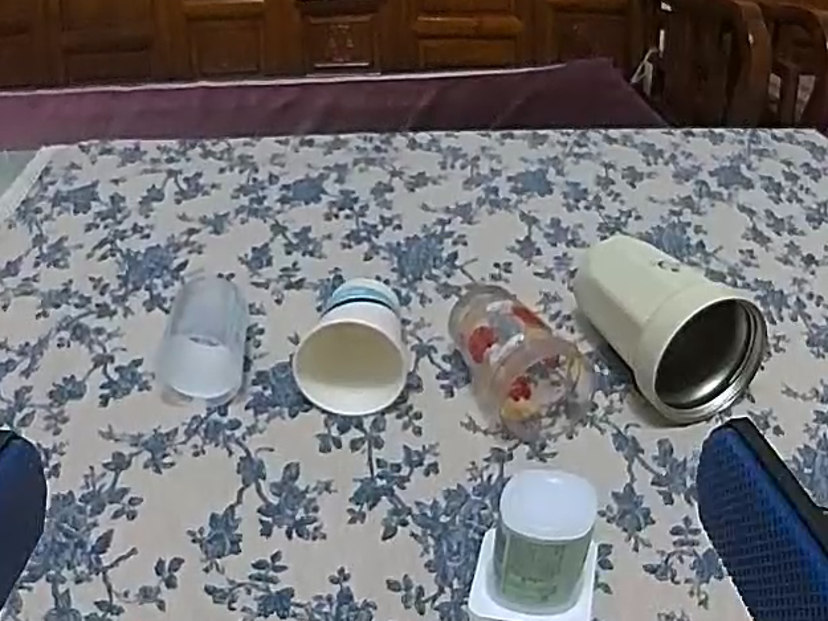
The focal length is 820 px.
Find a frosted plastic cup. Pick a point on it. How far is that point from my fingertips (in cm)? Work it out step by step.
Where the fingertips would meet: pixel (374, 416), depth ≈ 13.1 cm
Frosted plastic cup: pixel (207, 340), depth ≈ 52.1 cm
Forward = object depth - fingertip depth = 52.1 - 13.1 = 39.0 cm
Right of the fingertips ≈ -11.0 cm
Down from the fingertips ≈ 5.5 cm
Total distance = √(forward² + right² + down²) = √(39.0² + (-11.0)² + 5.5²) = 40.9 cm
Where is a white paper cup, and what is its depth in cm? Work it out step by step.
Position in the image: (353, 351)
Edge pixels: (291, 359), (405, 341)
Apparent size = √((405 - 291)² + (359 - 341)²) = 115 px
Physical size ≈ 7.3 cm
Distance = focal length × physical size / apparent size = 820 × 7.3 / 115 = 52.1 cm
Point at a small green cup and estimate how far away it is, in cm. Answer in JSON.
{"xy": [549, 530], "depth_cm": 34.8}
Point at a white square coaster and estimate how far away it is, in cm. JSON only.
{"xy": [574, 615], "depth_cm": 36.6}
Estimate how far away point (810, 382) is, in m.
0.52
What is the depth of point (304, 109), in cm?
136.6
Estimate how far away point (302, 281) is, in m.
0.66
